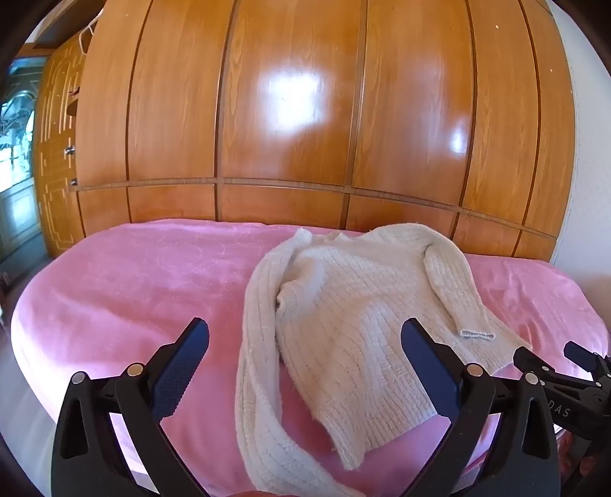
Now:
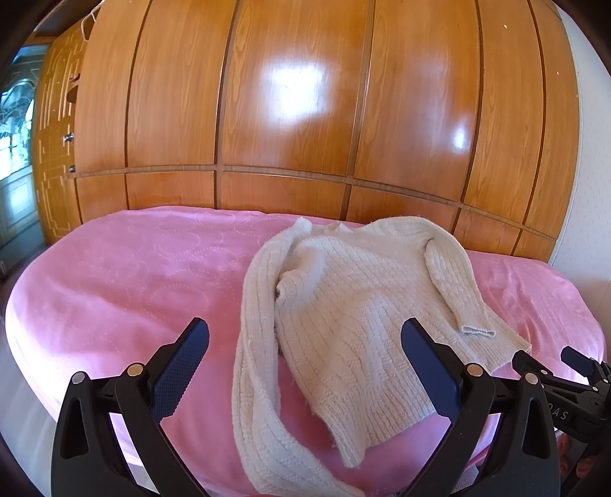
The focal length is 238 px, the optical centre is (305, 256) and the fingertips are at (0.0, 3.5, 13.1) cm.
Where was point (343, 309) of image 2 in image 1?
[342, 318]
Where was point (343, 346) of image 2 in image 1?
[342, 354]
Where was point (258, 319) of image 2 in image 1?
[259, 328]
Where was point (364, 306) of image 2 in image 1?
[363, 314]
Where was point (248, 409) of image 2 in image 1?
[250, 415]
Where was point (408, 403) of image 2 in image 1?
[407, 407]
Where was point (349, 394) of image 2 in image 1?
[347, 400]
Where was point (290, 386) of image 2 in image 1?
[291, 392]
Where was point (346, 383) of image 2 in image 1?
[344, 389]
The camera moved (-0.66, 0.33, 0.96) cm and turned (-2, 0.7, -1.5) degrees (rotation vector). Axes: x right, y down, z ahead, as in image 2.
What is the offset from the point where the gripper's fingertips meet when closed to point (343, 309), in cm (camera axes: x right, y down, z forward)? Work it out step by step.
Match in image 1: (342, 318)
Lens distortion: small
Without the rotation = (342, 318) rotated by (2, -0.7, 1.5) degrees = (337, 310)
Disparity in x = 337 − 343 = -6 px, too small to triangulate
Estimated depth ≈ 35.7 cm
Right of the camera ≈ 5.8 cm
Down from the camera ≈ 8.2 cm
Offset = (right, down, depth) − fingertips = (5.8, 8.2, 35.7) − (0.0, 3.5, 13.1) = (5.8, 4.7, 22.6) cm
Between the fingers? no
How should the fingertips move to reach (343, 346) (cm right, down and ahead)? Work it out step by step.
Match in image 1: (342, 354)
Lens distortion: small
Without the rotation = (342, 354) rotated by (2, -0.7, 1.5) degrees = (336, 345)
Disparity in x = 336 − 343 = -7 px, too small to triangulate
Estimated depth ≈ 27.8 cm
Right of the camera ≈ 4.6 cm
Down from the camera ≈ 11.2 cm
Offset = (right, down, depth) − fingertips = (4.6, 11.2, 27.8) − (0.0, 3.5, 13.1) = (4.6, 7.7, 14.7) cm
Between the fingers? no
